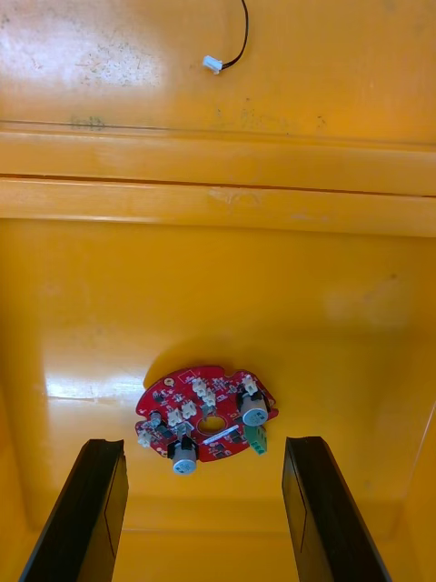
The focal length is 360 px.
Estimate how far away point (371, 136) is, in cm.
18.3
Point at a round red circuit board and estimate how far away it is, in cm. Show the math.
Pixel: (204, 414)
Edge pixels: (137, 435), (272, 397)
Size in the image = sqrt((272 - 137)^2 + (435 - 397)^2) = 140 px
Real size ≈ 9.3 cm
Distance = focal length * real size / size in the image = 360 * 9.3 / 140 = 23.9 cm
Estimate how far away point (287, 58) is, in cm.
17.1
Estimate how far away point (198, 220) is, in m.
0.135
